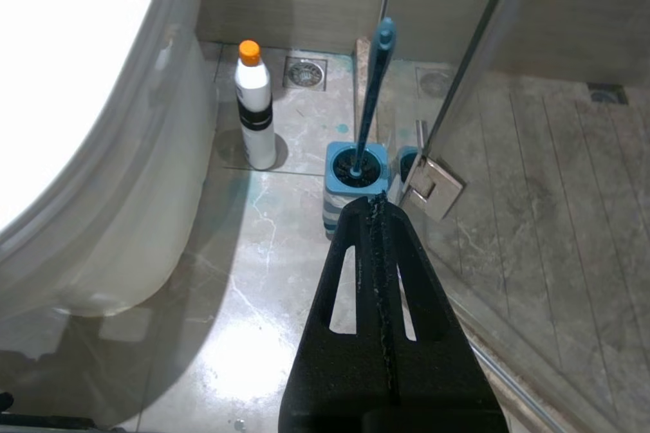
To pass between the lid and the white bottle near <253, 89> without going around either, which side of the lid should the fingers skim past, right or left?
A) right B) left
A
For a viewer looking at a mirror reflection of this photo, which item sits on the right-hand side, the white bottle near <253, 89> or the lid?
A) the white bottle B) the lid
B
Judging sizes from this photo as if everything were the same distance away, would you overestimate or underestimate the size of the white bottle near <253, 89> relative to the lid?
A) underestimate B) overestimate
A
